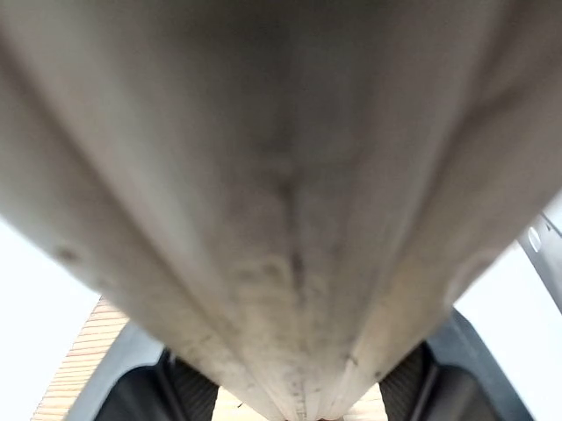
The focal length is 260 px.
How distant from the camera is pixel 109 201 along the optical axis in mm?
43

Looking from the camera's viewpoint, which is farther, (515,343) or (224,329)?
(515,343)

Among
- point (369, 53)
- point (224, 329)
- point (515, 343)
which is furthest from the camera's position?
point (515, 343)

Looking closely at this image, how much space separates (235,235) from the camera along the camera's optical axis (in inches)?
1.71

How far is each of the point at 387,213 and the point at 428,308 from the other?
0.026m

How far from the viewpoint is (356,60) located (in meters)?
0.040

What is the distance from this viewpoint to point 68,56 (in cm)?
4.1

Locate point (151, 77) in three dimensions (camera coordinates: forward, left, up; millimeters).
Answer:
(42, 22, 24)

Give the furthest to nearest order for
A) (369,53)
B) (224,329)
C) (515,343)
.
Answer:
(515,343) > (224,329) > (369,53)

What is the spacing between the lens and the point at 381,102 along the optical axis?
0.135 feet

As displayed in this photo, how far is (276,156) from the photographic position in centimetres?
4.2

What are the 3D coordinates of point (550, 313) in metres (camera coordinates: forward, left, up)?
(0.164, -0.162, -0.053)

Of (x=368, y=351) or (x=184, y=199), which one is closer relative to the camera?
(x=184, y=199)

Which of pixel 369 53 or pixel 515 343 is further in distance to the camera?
pixel 515 343

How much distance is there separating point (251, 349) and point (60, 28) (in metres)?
0.069

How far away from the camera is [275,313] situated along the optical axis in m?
0.057

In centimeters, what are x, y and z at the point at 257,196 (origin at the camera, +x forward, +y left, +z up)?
(4.1, 0.5, 0.5)

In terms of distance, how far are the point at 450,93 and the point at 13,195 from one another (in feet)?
0.228

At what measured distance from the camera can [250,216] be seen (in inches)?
1.65

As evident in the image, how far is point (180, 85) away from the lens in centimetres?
4.2

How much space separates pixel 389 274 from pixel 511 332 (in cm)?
16.8

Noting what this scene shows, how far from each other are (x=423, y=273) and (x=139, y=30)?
64 millimetres
